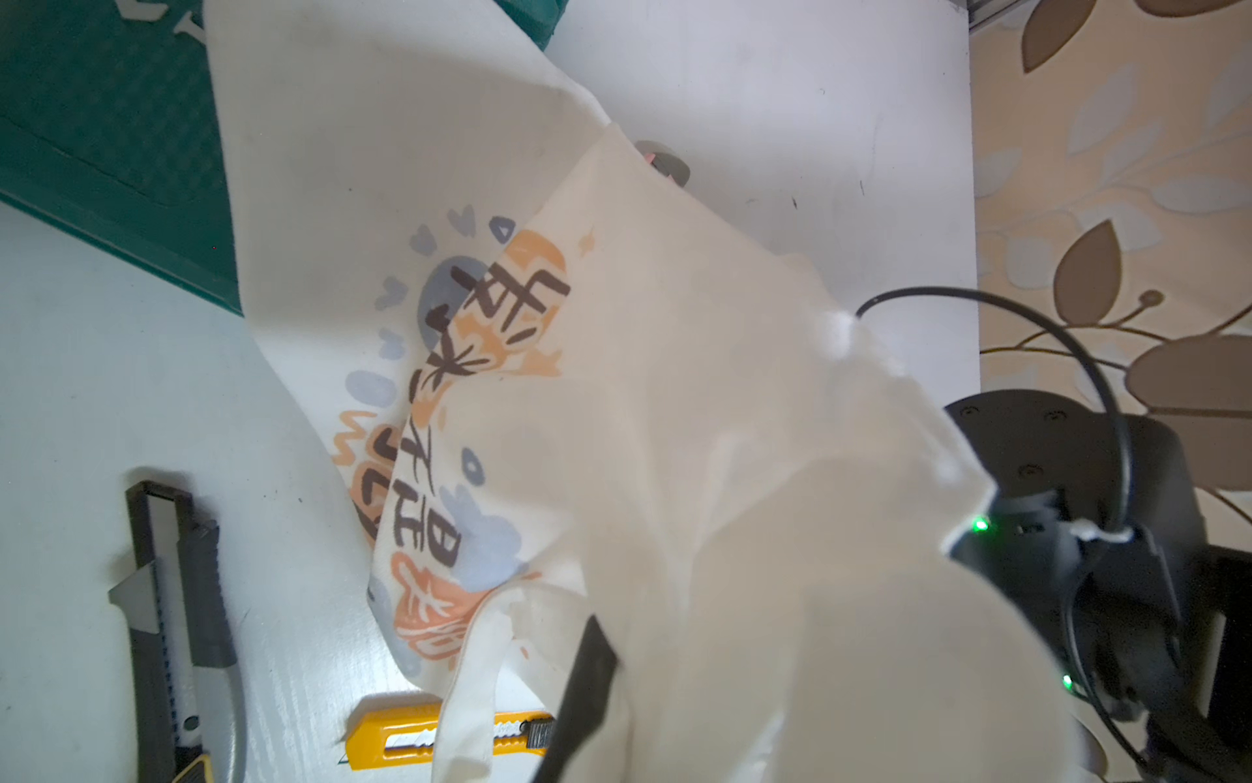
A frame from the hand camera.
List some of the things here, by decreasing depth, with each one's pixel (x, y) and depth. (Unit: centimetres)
1. yellow utility knife: [399, 736]; 22.6 cm
2. gray utility knife: [188, 684]; 18.2 cm

